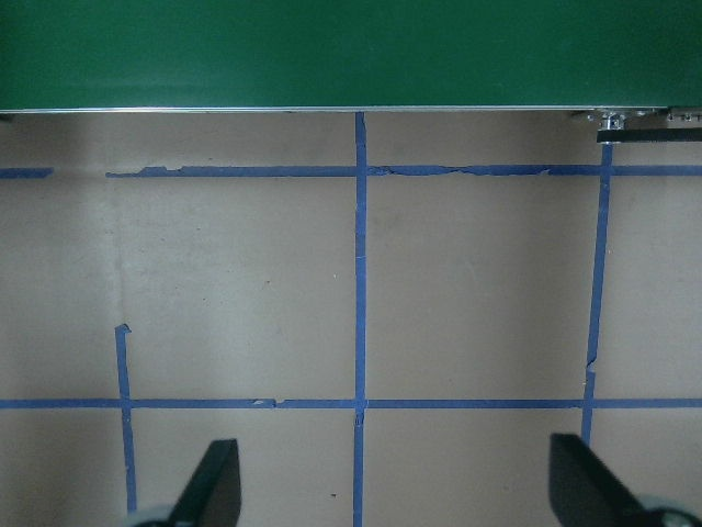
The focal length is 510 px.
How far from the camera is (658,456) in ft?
1.778

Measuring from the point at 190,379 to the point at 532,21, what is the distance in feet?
1.522

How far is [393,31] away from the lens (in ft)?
1.341

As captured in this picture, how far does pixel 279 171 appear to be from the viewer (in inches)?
19.61

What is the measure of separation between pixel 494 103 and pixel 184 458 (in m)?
0.470

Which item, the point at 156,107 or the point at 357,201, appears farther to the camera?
the point at 357,201

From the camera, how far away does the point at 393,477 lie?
54.7cm

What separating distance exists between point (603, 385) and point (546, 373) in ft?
0.203

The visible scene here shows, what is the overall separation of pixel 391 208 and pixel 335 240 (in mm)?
65

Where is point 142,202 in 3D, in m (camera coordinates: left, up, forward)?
(0.212, 0.060, 0.503)

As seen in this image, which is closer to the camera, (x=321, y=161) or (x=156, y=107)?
(x=156, y=107)

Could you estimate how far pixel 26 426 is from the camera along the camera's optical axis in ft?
1.774

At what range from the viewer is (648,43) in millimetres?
411

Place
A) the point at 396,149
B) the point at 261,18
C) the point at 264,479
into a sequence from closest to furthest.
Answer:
the point at 261,18 < the point at 396,149 < the point at 264,479

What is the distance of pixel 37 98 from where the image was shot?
419mm

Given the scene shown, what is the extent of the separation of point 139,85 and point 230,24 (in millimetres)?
90

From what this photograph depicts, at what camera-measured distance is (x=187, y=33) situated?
410 millimetres

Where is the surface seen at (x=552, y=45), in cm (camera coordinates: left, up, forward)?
(-16.0, 17.6, 41.1)

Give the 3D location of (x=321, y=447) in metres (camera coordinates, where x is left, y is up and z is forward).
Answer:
(0.036, -0.197, 0.542)

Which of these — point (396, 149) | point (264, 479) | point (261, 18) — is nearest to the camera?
point (261, 18)

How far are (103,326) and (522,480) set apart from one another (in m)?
0.472

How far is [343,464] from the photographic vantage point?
545 mm

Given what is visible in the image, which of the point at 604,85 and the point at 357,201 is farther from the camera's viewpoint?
the point at 357,201
